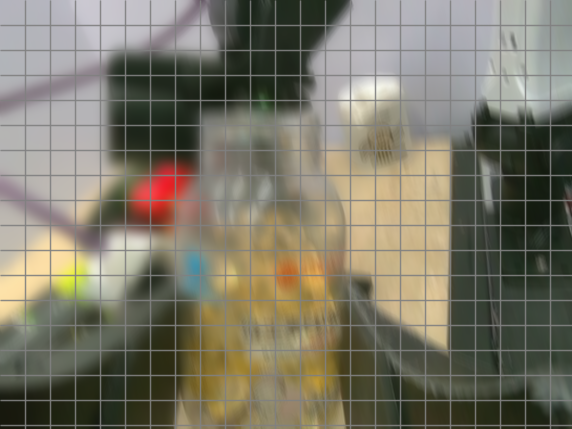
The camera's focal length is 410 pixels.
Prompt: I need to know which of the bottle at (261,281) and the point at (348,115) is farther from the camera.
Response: point at (348,115)

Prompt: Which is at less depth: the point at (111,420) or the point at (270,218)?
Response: point at (111,420)

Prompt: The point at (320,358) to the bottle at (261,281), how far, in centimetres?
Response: 2.9

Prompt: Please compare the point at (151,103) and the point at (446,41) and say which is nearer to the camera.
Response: point at (151,103)

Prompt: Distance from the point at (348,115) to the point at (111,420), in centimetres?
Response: 58.9

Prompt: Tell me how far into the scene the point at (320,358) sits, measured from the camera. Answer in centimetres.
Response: 11.4

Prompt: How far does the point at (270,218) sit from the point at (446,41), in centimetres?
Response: 66.2

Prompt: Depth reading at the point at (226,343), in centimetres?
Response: 10.9

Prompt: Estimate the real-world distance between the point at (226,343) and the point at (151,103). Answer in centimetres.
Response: 17.5

